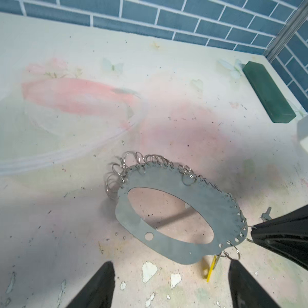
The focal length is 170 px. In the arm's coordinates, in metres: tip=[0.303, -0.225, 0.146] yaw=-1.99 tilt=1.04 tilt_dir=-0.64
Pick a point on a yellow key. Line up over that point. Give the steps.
Yellow key: pixel (211, 268)
Going straight down, the gripper lands at: (127, 274)
Error right in the picture ≈ 0.108 m
Error up in the picture ≈ 0.006 m
Picture right, in the arm's axes = (cos(yaw), sin(yaw)) = (cos(-1.99), sin(-1.99)) = (-0.407, -0.913)
Picture up, in the arm's axes = (-sin(yaw), cos(yaw)) = (0.913, -0.407)
Move = error right * picture right + error up * picture up = 0.108 * (-0.407, -0.913) + 0.006 * (0.913, -0.407) = (-0.038, -0.101) m
New position = tip + move = (0.303, -0.225) + (-0.038, -0.101) = (0.265, -0.326) m
Distance to move = sqrt((-0.038)^2 + (-0.101)^2) = 0.108 m
Lined up before the move (within 0.02 m)? 0.108 >= 0.02, so no
